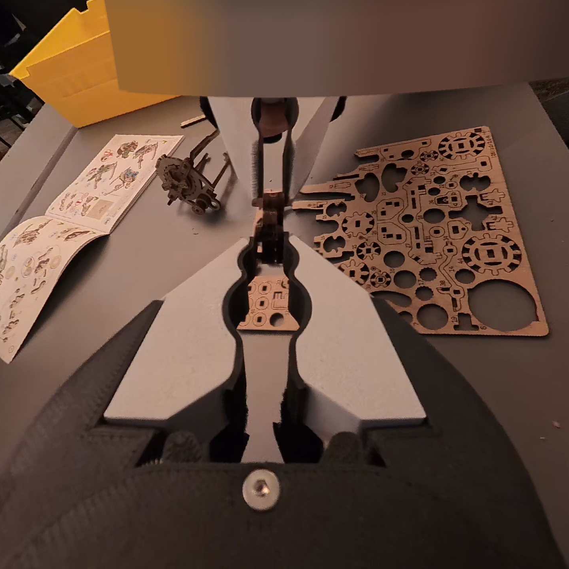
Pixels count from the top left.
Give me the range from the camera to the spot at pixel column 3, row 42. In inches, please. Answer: about 78.6 inches
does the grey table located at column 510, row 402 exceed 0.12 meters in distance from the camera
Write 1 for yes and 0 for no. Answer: 1
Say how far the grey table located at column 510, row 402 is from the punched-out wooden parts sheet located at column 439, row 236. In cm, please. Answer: about 10.2 centimeters
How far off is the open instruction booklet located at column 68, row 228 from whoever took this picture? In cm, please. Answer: about 35.0 centimeters
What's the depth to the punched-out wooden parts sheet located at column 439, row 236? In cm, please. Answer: about 21.4 centimeters
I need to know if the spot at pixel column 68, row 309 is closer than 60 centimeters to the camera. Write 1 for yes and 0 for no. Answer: 1
